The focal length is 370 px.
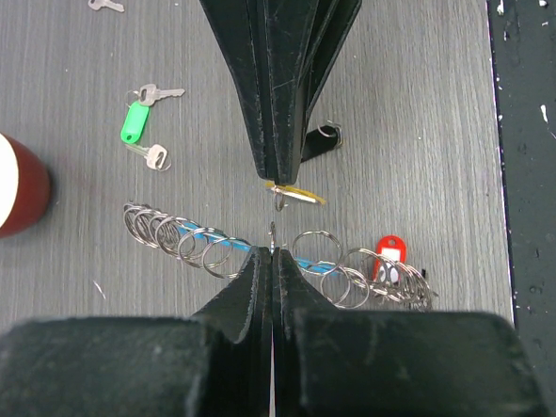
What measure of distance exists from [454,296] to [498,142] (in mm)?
124

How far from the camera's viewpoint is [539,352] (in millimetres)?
259

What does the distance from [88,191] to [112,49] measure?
0.16 meters

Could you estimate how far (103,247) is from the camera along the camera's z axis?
0.38m

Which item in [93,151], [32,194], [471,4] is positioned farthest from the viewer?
[93,151]

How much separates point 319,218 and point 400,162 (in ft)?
0.27

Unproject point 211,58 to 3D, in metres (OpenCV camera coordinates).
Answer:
(-0.067, -0.150, 0.369)

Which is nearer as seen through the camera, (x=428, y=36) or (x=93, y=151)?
(x=428, y=36)

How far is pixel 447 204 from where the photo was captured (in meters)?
0.29

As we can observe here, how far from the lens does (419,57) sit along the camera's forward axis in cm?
30.9

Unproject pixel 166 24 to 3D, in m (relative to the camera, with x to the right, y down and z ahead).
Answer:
(-0.119, -0.195, 0.391)

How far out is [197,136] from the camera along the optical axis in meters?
0.36

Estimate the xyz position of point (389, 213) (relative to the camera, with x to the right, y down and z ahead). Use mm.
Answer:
(91, 4, 301)

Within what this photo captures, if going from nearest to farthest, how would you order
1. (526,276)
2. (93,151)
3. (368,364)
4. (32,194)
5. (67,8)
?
(368,364) < (526,276) < (32,194) < (93,151) < (67,8)

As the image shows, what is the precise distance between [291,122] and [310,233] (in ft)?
0.67

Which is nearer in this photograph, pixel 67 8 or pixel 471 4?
pixel 471 4

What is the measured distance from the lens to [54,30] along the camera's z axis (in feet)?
1.44

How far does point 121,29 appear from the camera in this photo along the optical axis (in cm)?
40.8

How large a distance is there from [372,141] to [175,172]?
0.19 metres

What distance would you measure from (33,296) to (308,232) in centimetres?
31.7

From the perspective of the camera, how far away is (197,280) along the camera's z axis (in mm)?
345

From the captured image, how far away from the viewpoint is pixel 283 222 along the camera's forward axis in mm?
327

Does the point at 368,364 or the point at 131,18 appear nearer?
the point at 368,364
